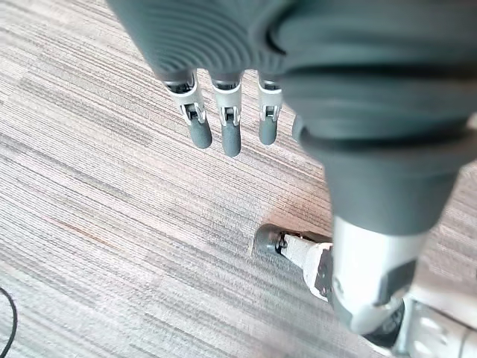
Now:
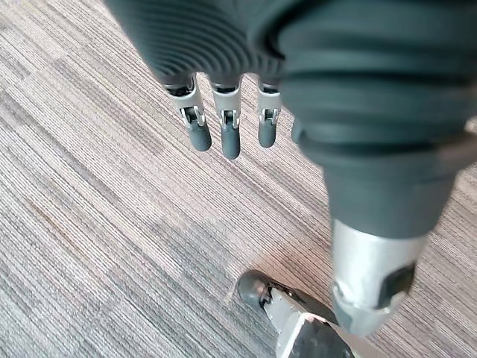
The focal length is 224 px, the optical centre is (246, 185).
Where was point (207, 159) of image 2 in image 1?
hidden
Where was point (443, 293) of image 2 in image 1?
hidden
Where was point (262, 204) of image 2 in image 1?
[259, 165]
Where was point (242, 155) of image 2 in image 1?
hidden
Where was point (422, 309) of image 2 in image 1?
hidden
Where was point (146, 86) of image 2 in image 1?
[114, 80]
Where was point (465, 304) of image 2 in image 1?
[466, 205]
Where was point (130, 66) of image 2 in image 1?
[91, 62]
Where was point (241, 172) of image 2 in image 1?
hidden
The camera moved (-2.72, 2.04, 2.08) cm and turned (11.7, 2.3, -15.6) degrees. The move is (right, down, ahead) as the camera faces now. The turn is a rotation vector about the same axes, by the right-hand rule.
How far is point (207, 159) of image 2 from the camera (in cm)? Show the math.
Same point in image 1: hidden, so can't triangulate
Depth by eye: about 47.7 cm
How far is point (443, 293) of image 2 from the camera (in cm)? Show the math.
Same point in image 1: hidden, so can't triangulate
Depth by eye: about 42.0 cm
